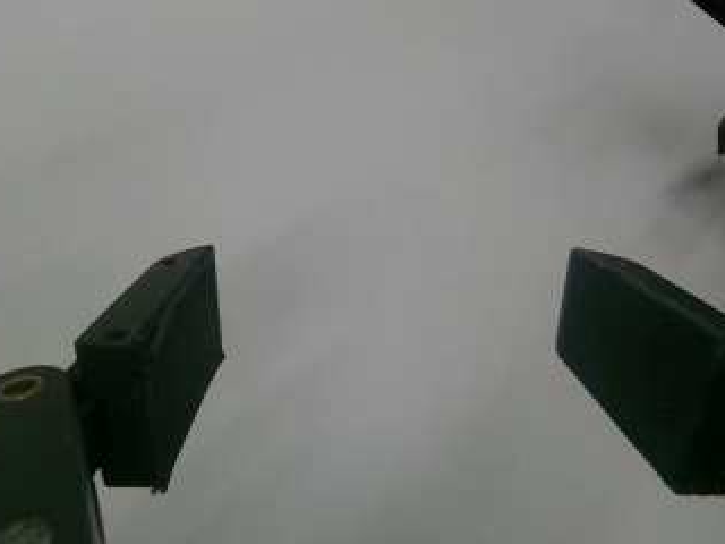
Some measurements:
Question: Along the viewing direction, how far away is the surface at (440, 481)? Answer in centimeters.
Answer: 18.6 centimeters.

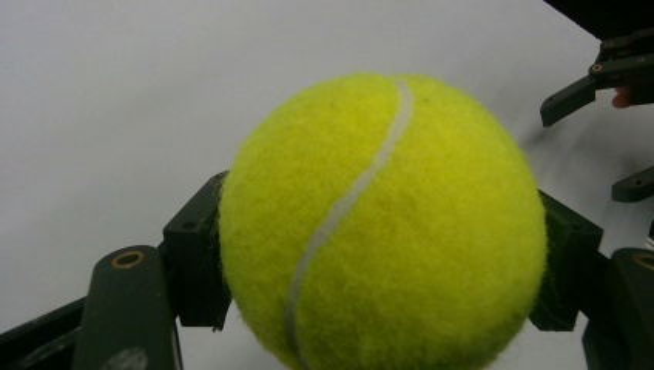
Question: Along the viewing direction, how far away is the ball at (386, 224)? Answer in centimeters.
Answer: 4.0 centimeters.

